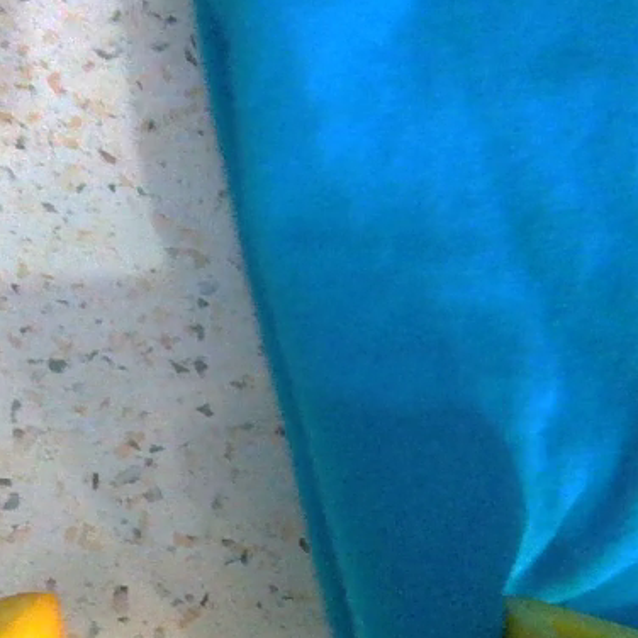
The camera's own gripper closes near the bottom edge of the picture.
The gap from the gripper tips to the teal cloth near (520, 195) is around 84 mm.
